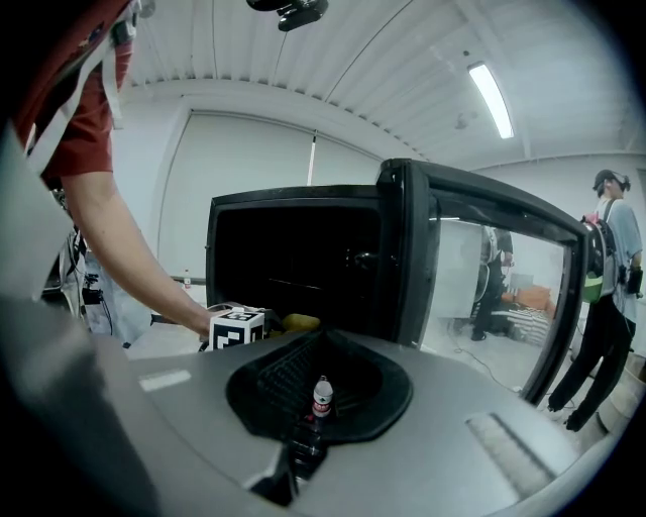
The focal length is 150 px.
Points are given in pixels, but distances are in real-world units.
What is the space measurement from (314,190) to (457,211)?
0.608ft

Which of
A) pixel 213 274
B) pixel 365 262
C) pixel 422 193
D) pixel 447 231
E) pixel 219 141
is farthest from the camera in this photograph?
pixel 219 141

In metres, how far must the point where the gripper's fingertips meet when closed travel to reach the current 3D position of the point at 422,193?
0.141

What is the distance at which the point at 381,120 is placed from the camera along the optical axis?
6.106ft

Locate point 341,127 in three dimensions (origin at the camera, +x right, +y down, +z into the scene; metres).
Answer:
(0.250, -1.862, 1.838)

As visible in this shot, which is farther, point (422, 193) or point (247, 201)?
point (247, 201)

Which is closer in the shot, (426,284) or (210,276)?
(426,284)

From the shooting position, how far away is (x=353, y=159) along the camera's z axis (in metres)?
2.229

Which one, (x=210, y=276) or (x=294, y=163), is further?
(x=294, y=163)

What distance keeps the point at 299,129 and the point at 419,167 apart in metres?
2.478

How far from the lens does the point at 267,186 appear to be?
1754 millimetres

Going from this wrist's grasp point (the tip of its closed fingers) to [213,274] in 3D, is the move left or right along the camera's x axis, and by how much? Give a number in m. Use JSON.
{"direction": "left", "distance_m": 0.235}

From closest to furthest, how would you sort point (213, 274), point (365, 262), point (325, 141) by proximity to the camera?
point (365, 262) < point (213, 274) < point (325, 141)

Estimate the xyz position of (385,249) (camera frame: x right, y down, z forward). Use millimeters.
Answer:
(76, -6, 183)

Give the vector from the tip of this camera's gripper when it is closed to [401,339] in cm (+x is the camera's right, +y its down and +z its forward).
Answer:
(7.7, 2.5, 1.5)

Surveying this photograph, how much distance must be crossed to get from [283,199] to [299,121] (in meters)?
2.369

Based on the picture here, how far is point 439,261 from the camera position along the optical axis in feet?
0.459

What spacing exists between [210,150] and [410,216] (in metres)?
2.312

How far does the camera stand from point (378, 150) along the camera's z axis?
7.440 feet

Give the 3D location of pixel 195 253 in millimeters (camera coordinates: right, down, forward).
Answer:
(-1500, -13, 1457)

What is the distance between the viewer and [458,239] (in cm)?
13.5

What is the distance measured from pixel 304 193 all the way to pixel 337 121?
2.379m

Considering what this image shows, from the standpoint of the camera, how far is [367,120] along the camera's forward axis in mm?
1916

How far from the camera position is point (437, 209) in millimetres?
125

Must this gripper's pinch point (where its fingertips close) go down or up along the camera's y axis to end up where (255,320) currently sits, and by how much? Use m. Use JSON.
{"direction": "down", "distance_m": 0.051}

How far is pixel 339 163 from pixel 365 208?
2.371m

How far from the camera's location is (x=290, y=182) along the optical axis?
1.869 meters
